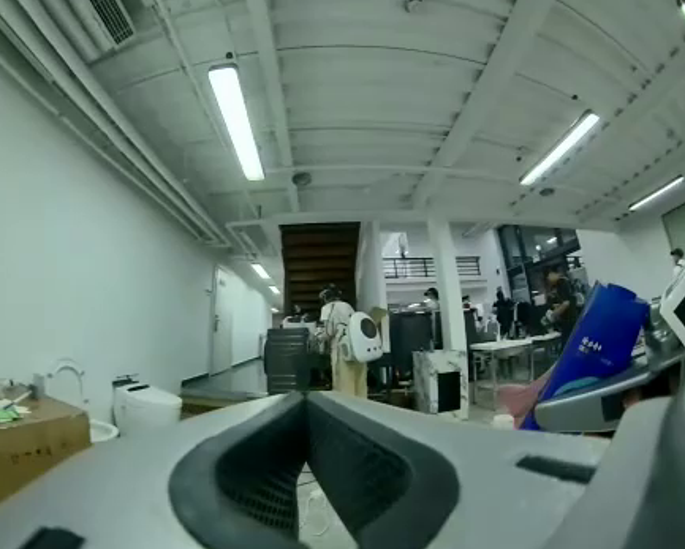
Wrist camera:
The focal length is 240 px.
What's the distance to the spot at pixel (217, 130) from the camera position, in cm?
178.0 centimeters

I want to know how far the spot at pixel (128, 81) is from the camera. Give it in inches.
42.5 inches

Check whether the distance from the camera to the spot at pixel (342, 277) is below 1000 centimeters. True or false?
True

